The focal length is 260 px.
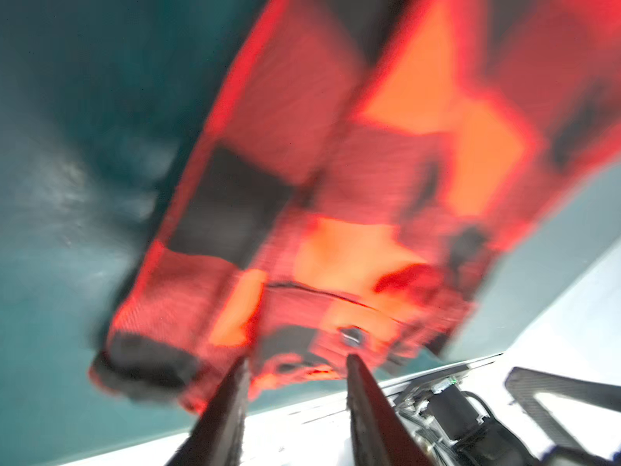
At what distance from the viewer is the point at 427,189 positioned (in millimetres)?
122

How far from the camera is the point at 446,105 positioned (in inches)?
3.94

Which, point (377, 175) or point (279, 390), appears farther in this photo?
point (279, 390)

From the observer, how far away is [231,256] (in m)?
0.11

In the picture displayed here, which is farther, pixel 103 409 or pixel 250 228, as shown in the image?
pixel 103 409

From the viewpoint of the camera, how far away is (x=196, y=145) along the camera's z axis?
85mm

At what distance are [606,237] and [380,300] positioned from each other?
504mm

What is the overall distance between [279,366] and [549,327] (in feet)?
2.19

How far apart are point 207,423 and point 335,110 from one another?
0.317 feet

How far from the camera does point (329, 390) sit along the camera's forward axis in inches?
10.31

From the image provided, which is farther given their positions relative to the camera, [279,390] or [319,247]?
[279,390]

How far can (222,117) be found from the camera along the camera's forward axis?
8.3 cm

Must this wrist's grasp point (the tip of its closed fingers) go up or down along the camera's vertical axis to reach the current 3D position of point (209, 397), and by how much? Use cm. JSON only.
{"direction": "down", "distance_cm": 3.4}

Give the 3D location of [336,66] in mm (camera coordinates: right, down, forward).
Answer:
(8, -50, 84)

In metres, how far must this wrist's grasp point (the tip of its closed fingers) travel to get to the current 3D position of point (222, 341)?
0.05

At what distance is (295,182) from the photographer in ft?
0.34

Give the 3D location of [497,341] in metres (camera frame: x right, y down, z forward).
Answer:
(0.343, 0.187, 0.501)

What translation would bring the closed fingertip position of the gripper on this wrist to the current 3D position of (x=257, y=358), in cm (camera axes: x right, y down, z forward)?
(-2.4, 1.4, 4.6)

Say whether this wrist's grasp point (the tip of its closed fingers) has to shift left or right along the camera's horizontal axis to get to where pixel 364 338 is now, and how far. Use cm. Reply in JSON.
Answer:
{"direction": "right", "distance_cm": 3.9}

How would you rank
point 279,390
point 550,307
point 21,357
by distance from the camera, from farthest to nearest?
point 550,307, point 279,390, point 21,357

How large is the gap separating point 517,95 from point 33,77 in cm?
16.2

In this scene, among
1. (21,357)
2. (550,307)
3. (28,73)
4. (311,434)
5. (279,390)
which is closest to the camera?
(28,73)

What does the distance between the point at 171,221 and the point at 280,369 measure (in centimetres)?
10.6

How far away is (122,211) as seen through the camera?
86 millimetres

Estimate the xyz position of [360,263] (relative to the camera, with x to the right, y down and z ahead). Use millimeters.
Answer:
(25, 14, 133)

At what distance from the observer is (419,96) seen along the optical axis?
94 millimetres

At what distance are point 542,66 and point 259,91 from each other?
11.3 centimetres
